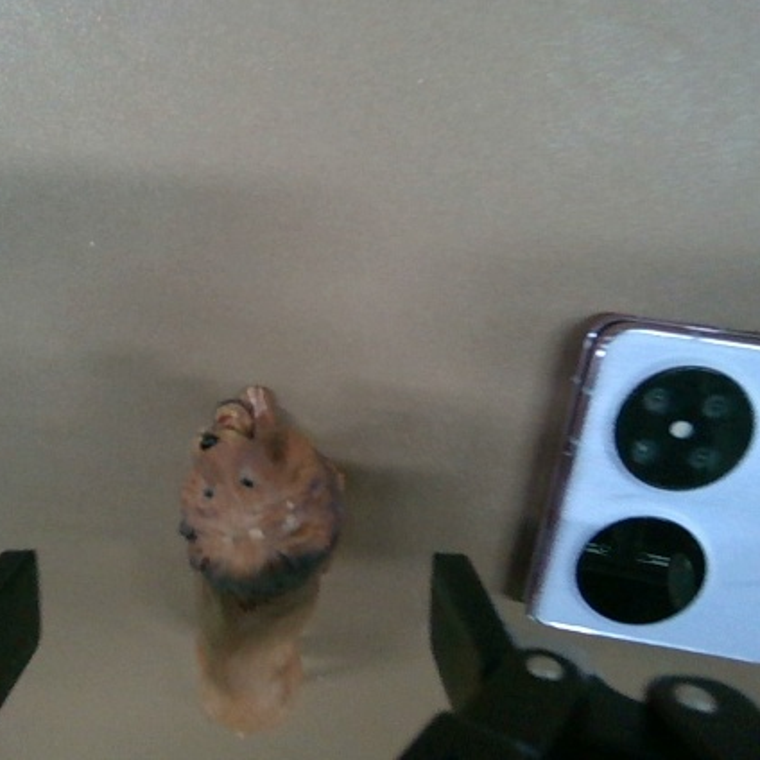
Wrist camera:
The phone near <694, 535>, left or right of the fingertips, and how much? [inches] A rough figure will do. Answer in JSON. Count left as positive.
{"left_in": -4}
